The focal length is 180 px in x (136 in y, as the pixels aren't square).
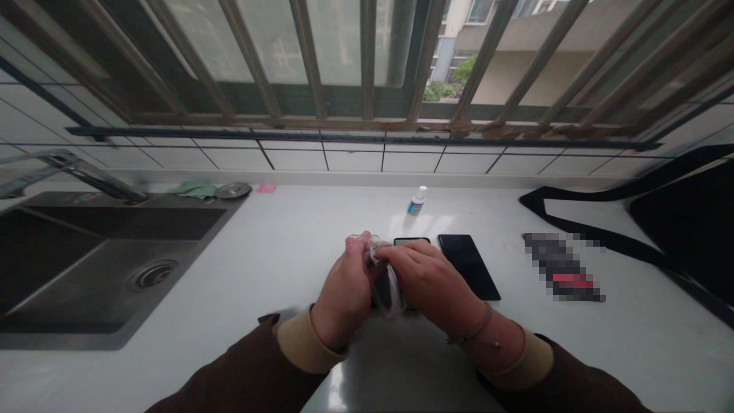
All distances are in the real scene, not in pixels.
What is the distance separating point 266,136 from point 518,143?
59.4 cm

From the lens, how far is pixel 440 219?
0.463 meters

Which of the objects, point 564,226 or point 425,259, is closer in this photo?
point 425,259

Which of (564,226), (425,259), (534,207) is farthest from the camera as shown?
(534,207)

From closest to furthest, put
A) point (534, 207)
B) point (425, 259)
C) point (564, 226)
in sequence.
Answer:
point (425, 259) → point (564, 226) → point (534, 207)

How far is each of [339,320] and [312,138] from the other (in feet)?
1.480

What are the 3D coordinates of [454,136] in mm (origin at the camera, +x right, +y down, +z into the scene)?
(190, -218, 424)

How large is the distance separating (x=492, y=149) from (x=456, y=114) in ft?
0.509

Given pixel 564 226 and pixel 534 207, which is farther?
pixel 534 207

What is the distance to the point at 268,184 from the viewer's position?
52.3cm

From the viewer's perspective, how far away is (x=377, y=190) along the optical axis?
49.4 cm

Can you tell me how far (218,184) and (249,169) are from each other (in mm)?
104

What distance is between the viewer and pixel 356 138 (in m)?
0.431

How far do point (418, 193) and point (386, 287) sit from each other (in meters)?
0.246

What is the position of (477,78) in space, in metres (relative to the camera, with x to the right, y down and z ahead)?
(0.196, -0.322, 0.343)

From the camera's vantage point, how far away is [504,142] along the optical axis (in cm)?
43.7

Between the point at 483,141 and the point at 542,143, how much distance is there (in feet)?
0.466

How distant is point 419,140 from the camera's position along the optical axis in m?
0.433

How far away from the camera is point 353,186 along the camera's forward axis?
50.1 cm

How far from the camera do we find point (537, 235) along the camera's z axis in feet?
1.318

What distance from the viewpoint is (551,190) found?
52.4cm

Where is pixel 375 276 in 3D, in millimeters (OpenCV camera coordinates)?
(5, 149, 296)
